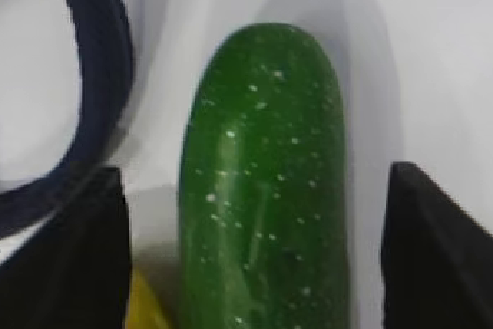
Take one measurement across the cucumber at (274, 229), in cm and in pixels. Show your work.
True size ≈ 4.1 cm
Edge pixels: (180, 231), (346, 229)
Size in the image = √((346 − 180)² + (231 − 229)²) = 166 px
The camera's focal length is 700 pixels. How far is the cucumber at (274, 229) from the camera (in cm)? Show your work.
Depth = focal length × true size / size in the image = 700 × 4.1 / 166 = 17.3 cm
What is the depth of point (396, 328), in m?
0.113
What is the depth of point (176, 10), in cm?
21.1
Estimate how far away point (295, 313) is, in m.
0.162
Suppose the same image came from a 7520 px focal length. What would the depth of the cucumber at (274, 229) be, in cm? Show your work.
Depth = focal length × true size / size in the image = 7520 × 4.1 / 166 = 185.7 cm
